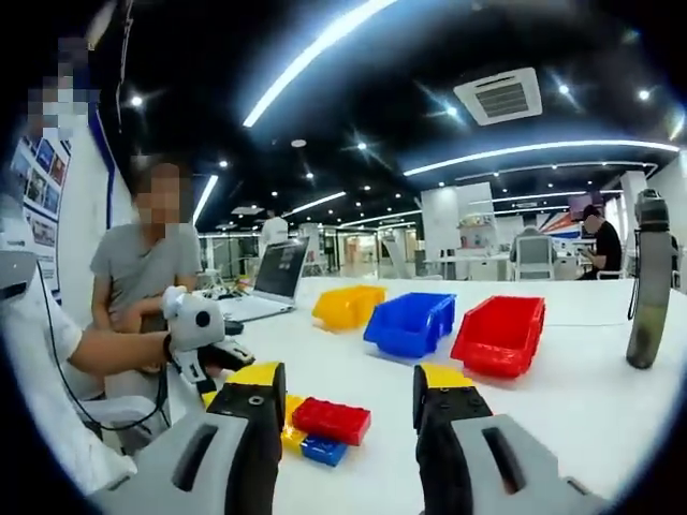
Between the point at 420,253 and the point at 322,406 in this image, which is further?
the point at 420,253

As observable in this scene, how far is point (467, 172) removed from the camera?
417.5cm

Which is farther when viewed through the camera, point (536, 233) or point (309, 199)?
point (309, 199)

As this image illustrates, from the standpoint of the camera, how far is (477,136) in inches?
106.85

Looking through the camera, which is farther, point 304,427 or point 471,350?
point 471,350

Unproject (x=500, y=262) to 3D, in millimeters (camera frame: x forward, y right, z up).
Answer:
(2700, 2164, -36)

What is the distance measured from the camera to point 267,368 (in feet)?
0.30

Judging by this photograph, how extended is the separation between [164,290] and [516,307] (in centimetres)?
102.9

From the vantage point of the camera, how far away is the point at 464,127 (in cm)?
252.8

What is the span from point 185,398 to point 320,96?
9.239 ft

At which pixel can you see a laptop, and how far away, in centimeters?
[277, 274], 83.8 centimeters

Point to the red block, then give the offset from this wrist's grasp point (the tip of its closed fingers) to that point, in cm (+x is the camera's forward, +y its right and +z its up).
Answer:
(333, 420), offset (2.5, -2.4, -7.8)

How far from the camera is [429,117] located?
244.9 centimetres

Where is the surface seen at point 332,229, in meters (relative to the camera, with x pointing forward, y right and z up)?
(5.276, -0.391, 0.723)

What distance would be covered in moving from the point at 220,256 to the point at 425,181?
17.528ft

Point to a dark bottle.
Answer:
(652, 284)

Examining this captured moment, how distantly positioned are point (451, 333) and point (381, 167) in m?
4.16

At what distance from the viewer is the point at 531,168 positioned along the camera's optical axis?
3451mm

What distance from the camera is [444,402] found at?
0.07 metres

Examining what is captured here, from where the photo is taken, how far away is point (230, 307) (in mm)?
725
